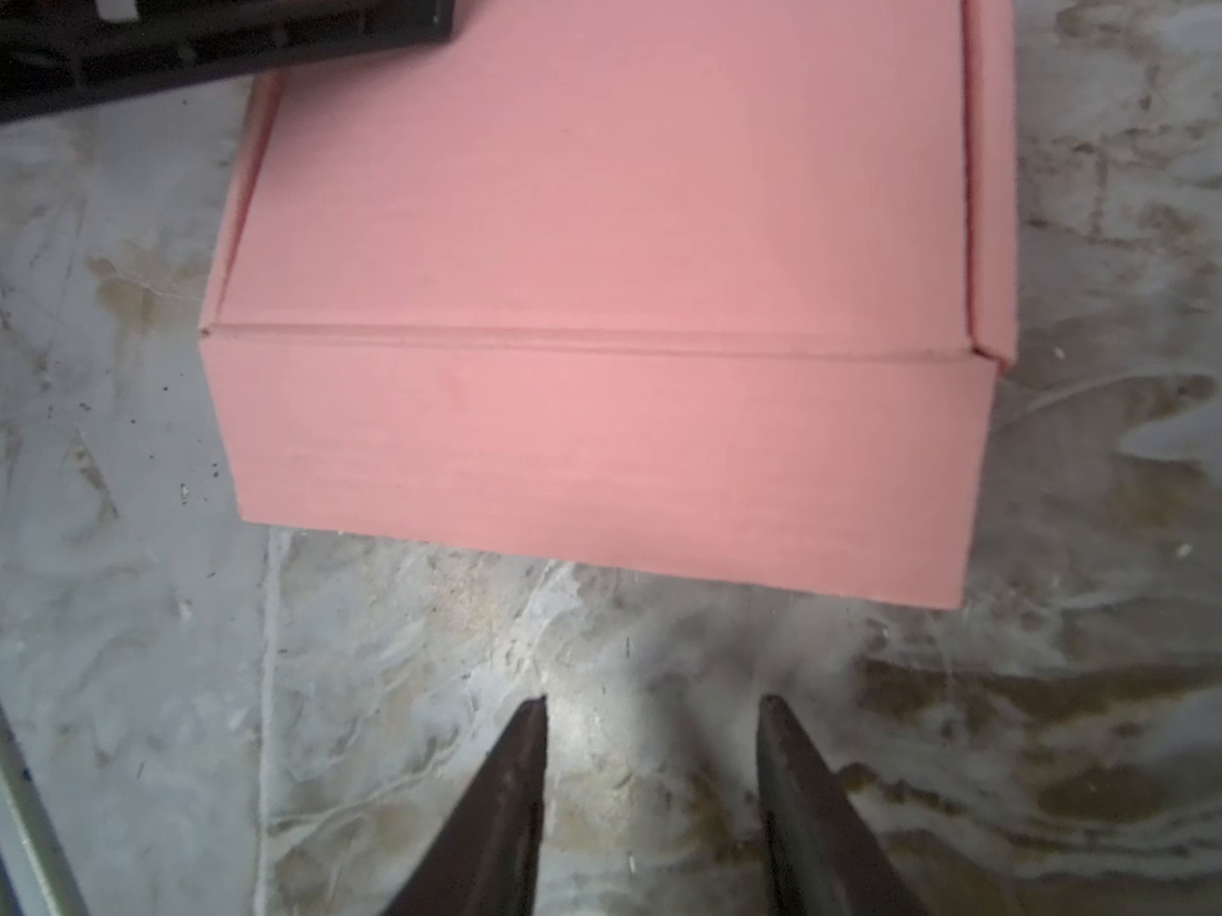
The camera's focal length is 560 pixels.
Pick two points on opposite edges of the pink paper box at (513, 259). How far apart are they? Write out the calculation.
Physical size ≈ 15.3 cm
Endpoints: (216, 259), (1014, 259)
Size in pixels = 1014 - 216 = 798 px
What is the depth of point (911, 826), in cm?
10.6
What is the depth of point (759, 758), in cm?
9.4
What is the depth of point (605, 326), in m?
0.097
